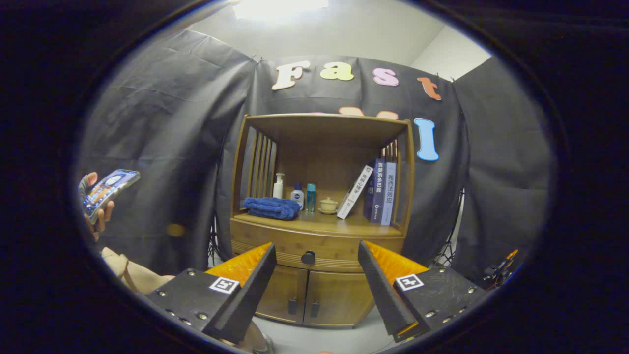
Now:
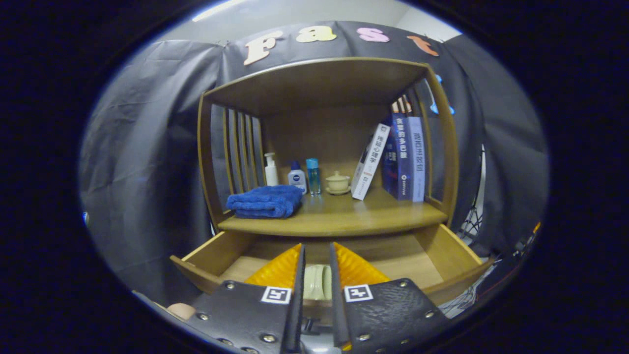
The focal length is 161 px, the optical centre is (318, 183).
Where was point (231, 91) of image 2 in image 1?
[264, 121]
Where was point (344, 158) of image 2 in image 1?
[336, 187]
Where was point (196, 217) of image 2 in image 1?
[201, 212]
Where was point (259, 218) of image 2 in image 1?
[266, 218]
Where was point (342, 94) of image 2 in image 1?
[345, 138]
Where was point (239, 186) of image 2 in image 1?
[254, 193]
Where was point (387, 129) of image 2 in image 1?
[371, 169]
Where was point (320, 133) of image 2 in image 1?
[322, 165]
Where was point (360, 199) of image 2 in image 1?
[342, 218]
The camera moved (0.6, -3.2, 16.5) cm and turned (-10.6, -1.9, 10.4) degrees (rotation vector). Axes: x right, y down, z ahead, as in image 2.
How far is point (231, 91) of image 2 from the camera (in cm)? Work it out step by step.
In image 1: (264, 121)
Lens distortion: too large to triangulate
Depth by eye ~ 31.6 cm
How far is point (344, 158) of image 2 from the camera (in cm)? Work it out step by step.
In image 1: (336, 187)
Lens distortion: small
Corrected for the turn = (336, 187) rotated by (10.6, 1.9, -10.4) degrees = (339, 153)
Parallax in x = 339 - 344 = -5 px, too small to triangulate
Depth by eye ~ 60.4 cm
